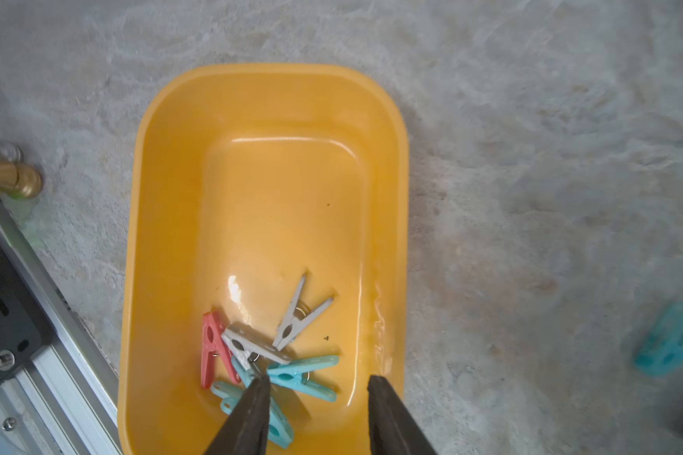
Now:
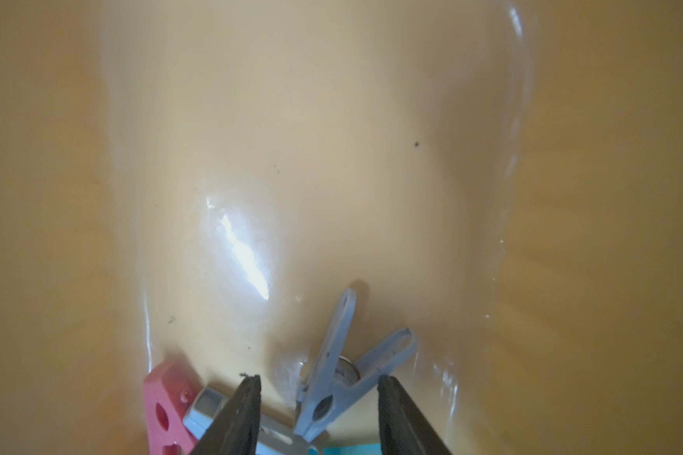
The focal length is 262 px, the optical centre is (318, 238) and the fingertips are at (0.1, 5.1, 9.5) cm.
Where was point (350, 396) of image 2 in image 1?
[301, 325]
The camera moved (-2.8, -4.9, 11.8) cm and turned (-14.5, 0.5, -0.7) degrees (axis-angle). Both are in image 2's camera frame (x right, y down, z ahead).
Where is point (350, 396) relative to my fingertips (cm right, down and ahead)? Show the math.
Same point in image 1: (301, 325)
Lens distortion: small
Without the rotation = (301, 325) rotated by (14.5, -0.5, 0.7) degrees = (299, 256)
Disparity in y = 256 - 396 = -140 px
Pixels from centre = 256 - 238 = 18 px
Depth = (focal length * move down - pixels from centre * move ahead) / disparity = (262 * (-4.9) - 18 * 11.8) / (-140) = (-1283.8 - 212.4) / (-140) = -1496.2 / (-140) = 10.7 cm
Right of the camera ≈ 1.3 cm
Down from the camera ≈ 6.1 cm
From the fingertips = (right, down, depth) - fingertips = (1.3, 6.1, 10.7) - (0.1, 5.1, 9.5) = (1.2, 1.0, 1.2) cm
Between the fingers? maybe
